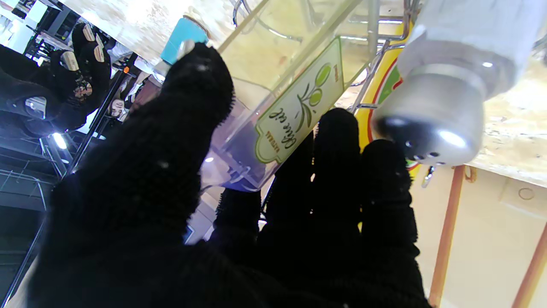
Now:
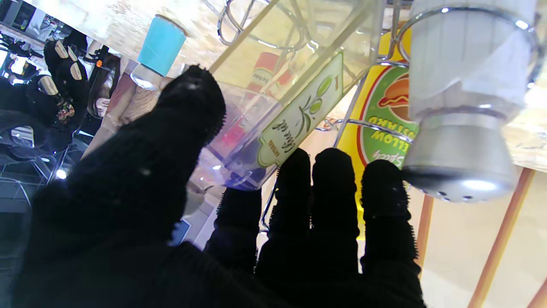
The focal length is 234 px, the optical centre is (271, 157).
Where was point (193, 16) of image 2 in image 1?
[217, 15]
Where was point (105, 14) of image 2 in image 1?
[136, 18]
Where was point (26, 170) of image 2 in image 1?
[47, 169]
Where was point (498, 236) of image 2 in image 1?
[531, 269]
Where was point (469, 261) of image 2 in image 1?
[496, 294]
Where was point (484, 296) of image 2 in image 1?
out of view
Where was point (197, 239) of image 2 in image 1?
hidden
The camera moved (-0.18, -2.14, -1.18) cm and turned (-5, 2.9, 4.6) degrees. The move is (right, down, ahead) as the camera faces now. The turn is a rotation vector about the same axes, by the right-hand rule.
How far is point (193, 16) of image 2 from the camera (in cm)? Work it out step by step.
Match in image 1: (217, 15)
Lens distortion: small
With the camera's turn undone = (217, 15) rotated by (5, -2.9, -4.6) degrees = (188, -11)
Shift in y = -11 - 16 = -27 px
Pixels from centre = -11 - 157 = -168 px
Depth = (focal length · move down - pixels from centre · move ahead) / shift = (234 · (-2.14) - (-168) · (-1.18)) / (-27) = (-500.76 - 198.24) / (-27) = -699 / (-27) = 25.9 cm
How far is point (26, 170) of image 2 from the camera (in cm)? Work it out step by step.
Match in image 1: (47, 169)
Lens distortion: small
With the camera's turn undone = (47, 169) rotated by (5, -2.9, -4.6) degrees = (25, 168)
Shift in y = 168 - 170 = -2 px, too small to triangulate
Estimated depth ≈ 369.4 cm
